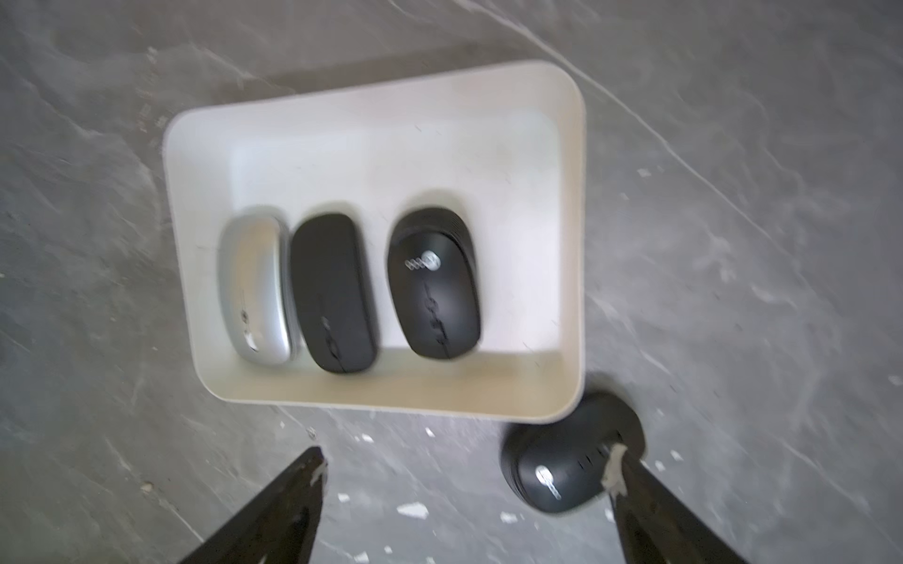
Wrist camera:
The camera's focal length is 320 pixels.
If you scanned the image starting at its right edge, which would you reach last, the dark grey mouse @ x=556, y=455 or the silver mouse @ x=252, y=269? the silver mouse
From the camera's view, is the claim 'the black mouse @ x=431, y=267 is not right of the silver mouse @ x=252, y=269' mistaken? yes
